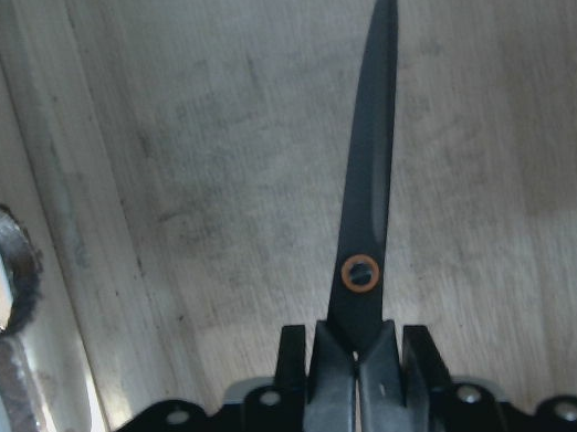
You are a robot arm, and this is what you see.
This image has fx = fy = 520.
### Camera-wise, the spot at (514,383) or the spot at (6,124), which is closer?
spot at (6,124)

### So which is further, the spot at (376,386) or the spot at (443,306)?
spot at (443,306)

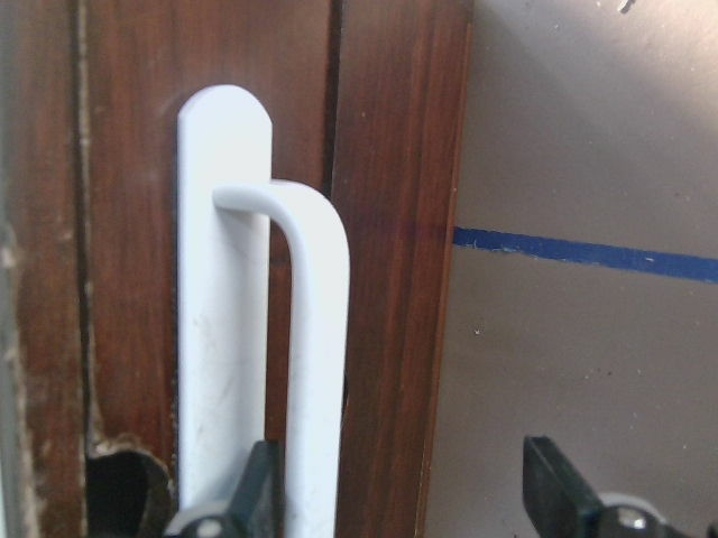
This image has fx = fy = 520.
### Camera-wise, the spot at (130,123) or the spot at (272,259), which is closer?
spot at (130,123)

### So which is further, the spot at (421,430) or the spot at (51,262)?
spot at (421,430)

